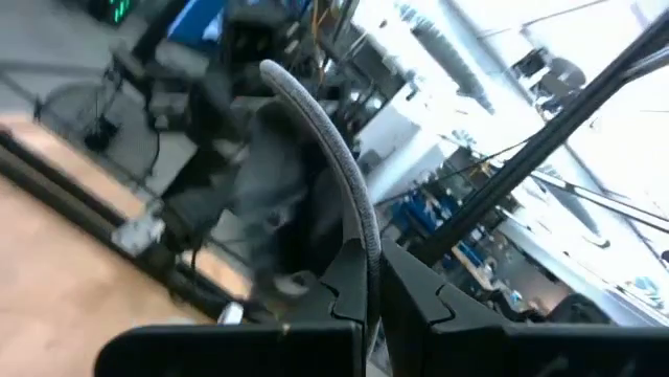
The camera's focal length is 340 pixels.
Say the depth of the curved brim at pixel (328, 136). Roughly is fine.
10 cm
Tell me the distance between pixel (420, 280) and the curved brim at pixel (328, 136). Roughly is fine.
5 cm
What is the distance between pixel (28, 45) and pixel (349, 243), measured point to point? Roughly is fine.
359 cm
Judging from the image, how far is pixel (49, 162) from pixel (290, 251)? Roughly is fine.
68 cm
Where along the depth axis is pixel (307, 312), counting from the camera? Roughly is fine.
6 cm
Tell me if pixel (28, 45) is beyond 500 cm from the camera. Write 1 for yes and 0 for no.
0
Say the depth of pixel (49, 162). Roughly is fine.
60 cm
